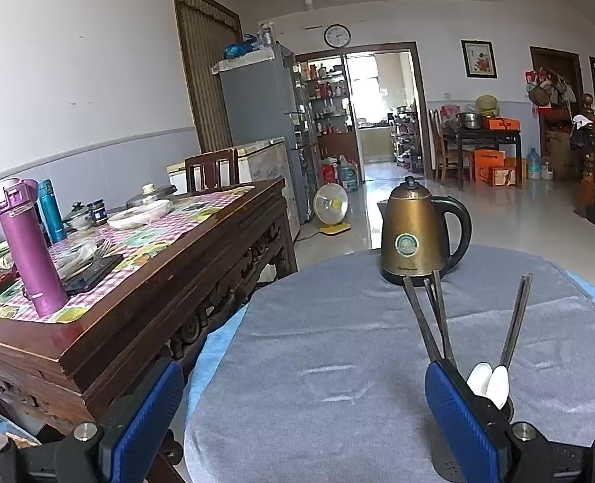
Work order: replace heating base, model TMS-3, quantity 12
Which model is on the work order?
Model TMS-3
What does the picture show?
A gripper is held over a cloth-covered table with a kettle and a holder of chopsticks and spoons, in a large home interior.
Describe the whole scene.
A table covered in grey-blue cloth holds a gold and black kettle and a dark holder with chopsticks and white spoons. To the left, a carved wooden table carries a purple flask, a blue bottle and dishes on a patterned cloth. Behind them are a fan on the floor, a tall grey fridge, a wall clock and a doorway to a bright room.
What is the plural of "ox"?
The plural of "ox" is "oxen".
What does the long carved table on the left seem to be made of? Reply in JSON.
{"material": "wood"}
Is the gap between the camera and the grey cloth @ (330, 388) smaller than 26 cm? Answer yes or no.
no
